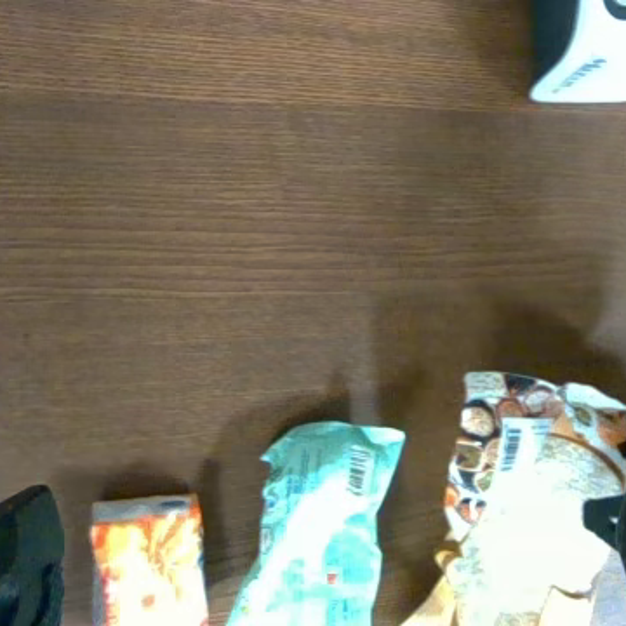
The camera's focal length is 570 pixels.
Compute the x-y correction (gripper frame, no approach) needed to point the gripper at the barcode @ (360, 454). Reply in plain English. In the gripper's frame, pointing the fingers straight at the barcode @ (360, 454) calls for a shift of 0.9 centimeters right and 11.8 centimeters down.
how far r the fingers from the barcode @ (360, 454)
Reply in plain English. The gap between the jaw tips and the barcode @ (360, 454) is about 19.6 centimeters.
